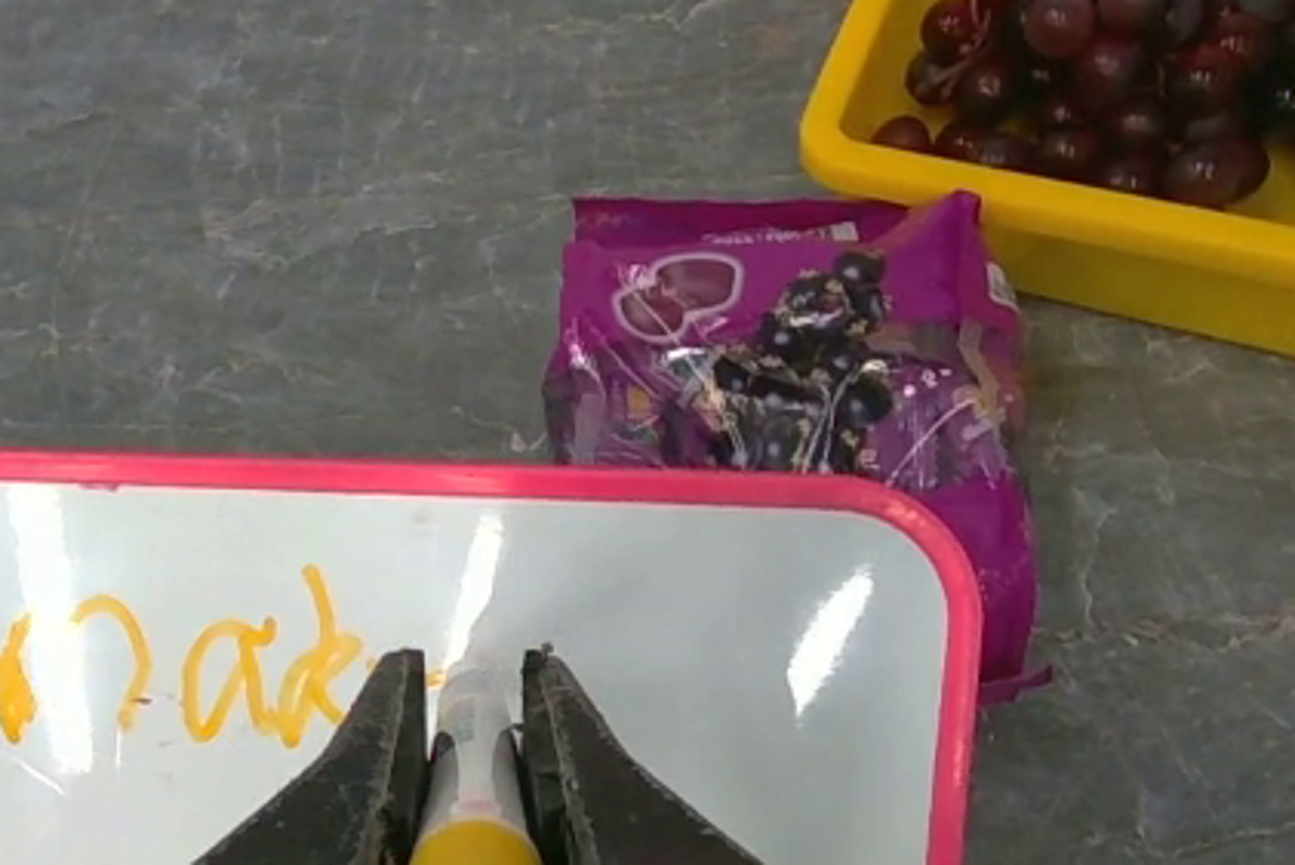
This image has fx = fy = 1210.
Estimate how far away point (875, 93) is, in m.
0.398
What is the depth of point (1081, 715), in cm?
34.6
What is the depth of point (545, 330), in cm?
43.5
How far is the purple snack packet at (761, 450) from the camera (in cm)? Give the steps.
True size ≈ 12.2 cm
Edges: (556, 454), (1008, 447)
Size in the image = sqrt((1008 - 556)^2 + (454 - 447)^2) = 452 px
Depth = focal length * true size / size in the image = 1210 * 12.2 / 452 = 32.7 cm
